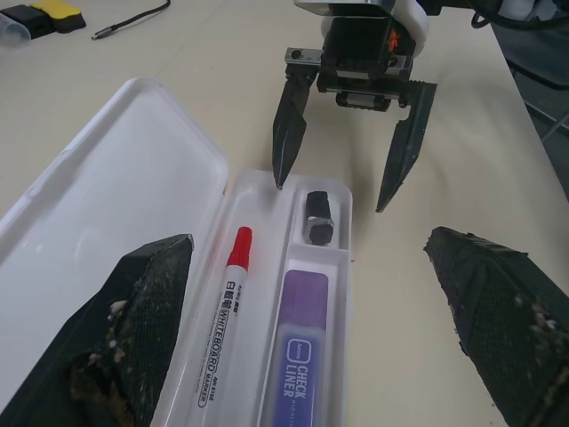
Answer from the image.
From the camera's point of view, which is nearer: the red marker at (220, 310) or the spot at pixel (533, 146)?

red marker at (220, 310)

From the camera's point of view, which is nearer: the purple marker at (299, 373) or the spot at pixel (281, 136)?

purple marker at (299, 373)

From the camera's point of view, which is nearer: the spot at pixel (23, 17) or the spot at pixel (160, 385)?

spot at pixel (160, 385)

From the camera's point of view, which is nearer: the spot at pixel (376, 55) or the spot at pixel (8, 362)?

spot at pixel (8, 362)

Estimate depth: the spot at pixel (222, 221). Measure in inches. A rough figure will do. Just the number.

9

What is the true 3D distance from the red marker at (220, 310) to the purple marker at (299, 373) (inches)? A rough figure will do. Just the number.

2

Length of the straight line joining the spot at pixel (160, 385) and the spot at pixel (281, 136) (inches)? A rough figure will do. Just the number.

7

